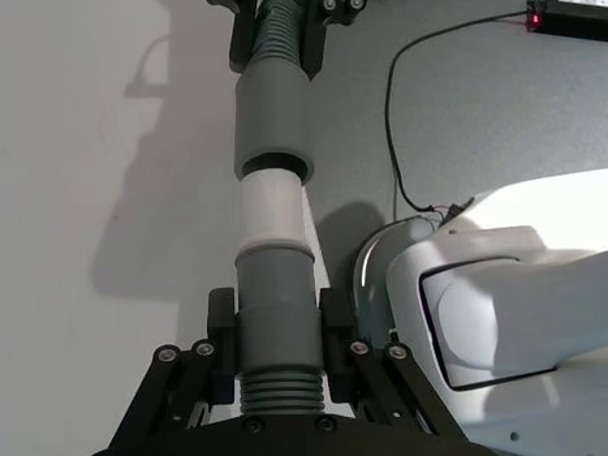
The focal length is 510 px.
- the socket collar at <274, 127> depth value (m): 0.183
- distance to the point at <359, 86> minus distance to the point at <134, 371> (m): 0.836
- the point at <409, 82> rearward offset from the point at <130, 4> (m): 0.784
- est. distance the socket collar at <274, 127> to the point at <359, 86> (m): 0.954
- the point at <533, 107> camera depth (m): 1.122
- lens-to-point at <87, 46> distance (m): 0.311
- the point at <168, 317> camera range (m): 0.268
